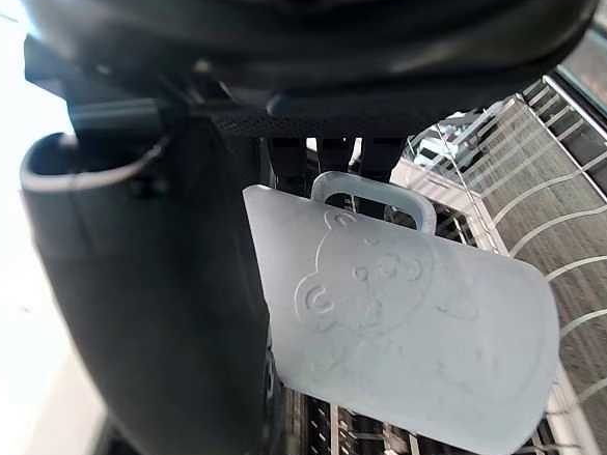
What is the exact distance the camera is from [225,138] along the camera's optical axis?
0.086m

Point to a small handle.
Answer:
(375, 194)

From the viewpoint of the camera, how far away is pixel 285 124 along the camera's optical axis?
7.5 cm

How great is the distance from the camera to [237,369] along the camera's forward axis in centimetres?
6.0

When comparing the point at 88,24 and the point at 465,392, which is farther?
the point at 465,392

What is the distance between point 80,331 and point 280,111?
1.88 inches

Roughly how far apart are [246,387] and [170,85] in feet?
0.182

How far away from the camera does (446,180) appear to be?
27.70 inches

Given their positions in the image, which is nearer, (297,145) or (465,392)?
(465,392)

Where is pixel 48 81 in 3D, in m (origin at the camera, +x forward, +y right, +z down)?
(0.047, -0.038, -0.022)

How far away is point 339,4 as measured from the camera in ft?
0.132

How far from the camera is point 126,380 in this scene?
50 millimetres

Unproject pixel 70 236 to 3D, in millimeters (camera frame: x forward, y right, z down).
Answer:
(42, -30, 1)

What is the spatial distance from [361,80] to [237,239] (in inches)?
1.35

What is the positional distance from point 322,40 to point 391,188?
4.01 inches

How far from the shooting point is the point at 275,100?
54mm

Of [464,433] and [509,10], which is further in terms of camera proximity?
[464,433]

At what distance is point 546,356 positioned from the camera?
0.238 ft
